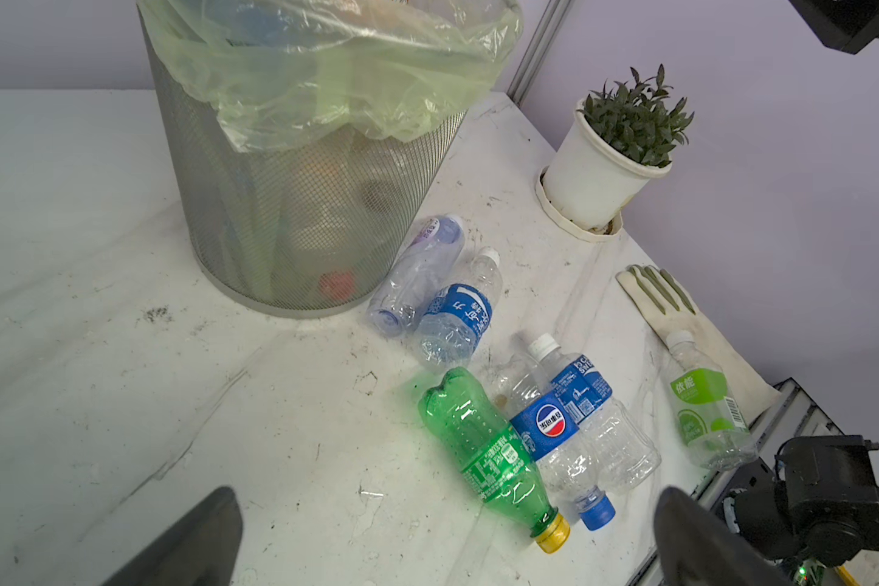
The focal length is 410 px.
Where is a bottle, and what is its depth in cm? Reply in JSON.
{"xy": [468, 425], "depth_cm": 35.6}
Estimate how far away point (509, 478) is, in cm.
33.9
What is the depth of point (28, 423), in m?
0.29
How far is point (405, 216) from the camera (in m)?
0.36
